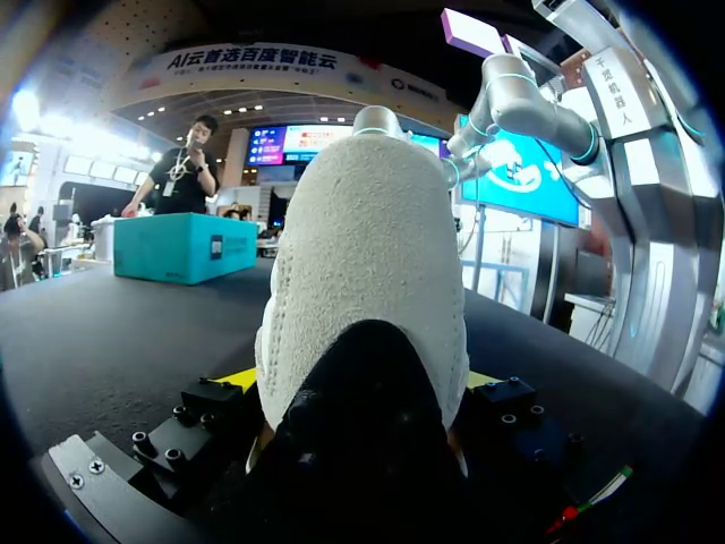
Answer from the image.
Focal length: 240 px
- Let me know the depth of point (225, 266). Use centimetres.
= 52.7
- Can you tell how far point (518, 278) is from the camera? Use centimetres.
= 233.7
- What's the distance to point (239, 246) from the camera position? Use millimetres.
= 597
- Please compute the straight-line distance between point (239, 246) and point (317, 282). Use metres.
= 0.630
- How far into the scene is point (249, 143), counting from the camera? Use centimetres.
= 591.2
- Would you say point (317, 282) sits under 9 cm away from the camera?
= Yes
